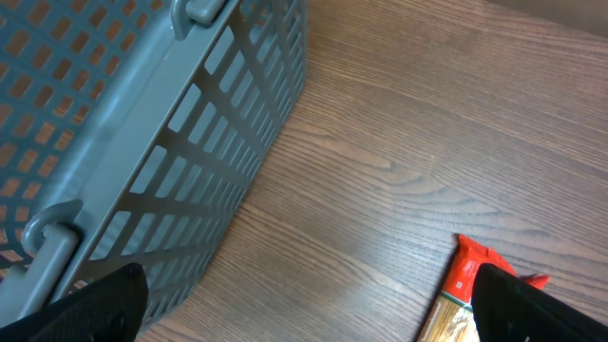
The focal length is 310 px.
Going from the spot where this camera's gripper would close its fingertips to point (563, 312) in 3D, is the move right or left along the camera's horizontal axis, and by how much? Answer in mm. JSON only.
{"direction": "right", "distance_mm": 56}

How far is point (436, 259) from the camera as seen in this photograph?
1.139ft

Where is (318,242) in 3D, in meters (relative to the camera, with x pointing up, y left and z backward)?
(-0.084, -0.015, -0.365)

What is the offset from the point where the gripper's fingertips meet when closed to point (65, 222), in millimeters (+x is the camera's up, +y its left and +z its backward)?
(12, 100, -32)

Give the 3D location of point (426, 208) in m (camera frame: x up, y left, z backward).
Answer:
(-0.043, -0.140, -0.359)

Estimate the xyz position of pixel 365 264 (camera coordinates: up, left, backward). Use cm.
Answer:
(-10.7, -6.8, -35.5)

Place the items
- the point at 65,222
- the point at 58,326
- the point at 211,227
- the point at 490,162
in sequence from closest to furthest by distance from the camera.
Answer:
the point at 58,326 → the point at 65,222 → the point at 211,227 → the point at 490,162

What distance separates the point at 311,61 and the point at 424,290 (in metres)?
0.315

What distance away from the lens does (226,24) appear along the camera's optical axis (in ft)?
0.481

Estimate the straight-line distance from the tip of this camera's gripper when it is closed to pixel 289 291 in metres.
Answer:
0.284

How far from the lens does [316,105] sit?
0.400 meters

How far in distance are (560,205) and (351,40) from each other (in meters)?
0.318

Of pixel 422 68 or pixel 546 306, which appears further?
pixel 422 68

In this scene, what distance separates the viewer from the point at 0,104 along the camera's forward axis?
281 mm

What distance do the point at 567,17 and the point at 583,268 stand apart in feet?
0.990

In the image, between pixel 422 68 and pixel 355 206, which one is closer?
pixel 355 206

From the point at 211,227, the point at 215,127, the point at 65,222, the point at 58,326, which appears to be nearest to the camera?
the point at 58,326

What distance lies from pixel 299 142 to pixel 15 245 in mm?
328

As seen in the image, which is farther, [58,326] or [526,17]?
[526,17]

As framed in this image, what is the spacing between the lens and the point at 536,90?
1.222 feet

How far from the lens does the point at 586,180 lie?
13.62 inches

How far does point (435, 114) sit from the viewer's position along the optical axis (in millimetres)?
380

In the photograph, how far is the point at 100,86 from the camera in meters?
0.369

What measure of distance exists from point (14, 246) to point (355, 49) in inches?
17.80

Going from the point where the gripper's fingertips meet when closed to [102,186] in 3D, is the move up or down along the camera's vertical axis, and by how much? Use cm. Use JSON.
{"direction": "up", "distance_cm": 2.7}

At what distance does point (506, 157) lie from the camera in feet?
1.184

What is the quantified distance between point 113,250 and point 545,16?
1.712ft
